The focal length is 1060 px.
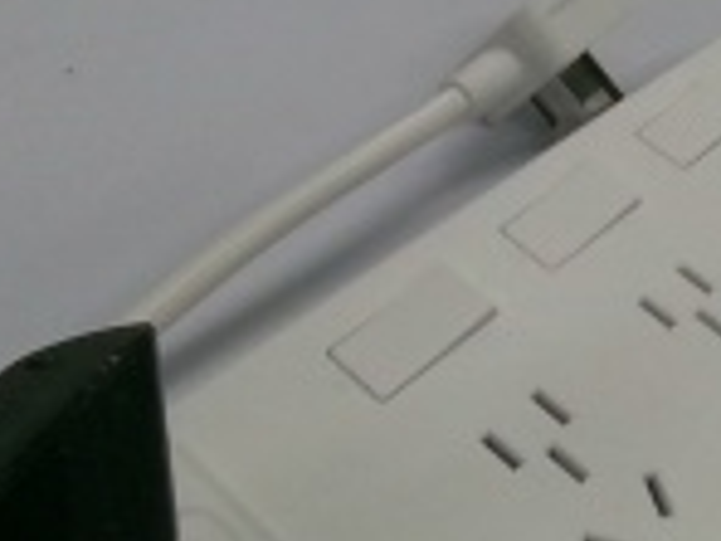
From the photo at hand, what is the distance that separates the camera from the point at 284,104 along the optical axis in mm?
257

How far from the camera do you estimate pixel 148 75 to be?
0.850 ft

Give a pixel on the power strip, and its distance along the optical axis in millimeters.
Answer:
(621,431), 175 millimeters

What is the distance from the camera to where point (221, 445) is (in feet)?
0.552

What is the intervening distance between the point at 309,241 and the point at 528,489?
0.084m

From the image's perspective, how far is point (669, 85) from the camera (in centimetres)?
23.5

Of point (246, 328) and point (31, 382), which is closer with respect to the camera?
point (31, 382)

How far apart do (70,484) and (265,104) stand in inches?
7.17

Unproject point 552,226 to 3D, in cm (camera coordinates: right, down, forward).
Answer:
(3.8, -0.8, 20.2)

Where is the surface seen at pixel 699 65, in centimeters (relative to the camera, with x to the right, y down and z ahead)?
(7.9, -4.8, 24.0)

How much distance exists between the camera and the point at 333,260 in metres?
0.228

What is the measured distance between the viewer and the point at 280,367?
0.585 ft

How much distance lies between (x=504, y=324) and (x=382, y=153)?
0.047 m

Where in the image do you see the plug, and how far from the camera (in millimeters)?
[562, 65], 231 millimeters

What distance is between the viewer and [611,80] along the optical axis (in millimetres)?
254

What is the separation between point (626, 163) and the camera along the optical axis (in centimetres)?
21.6

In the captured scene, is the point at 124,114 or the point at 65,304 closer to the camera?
the point at 65,304

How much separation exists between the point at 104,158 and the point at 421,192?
0.228 feet

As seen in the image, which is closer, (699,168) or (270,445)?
(270,445)
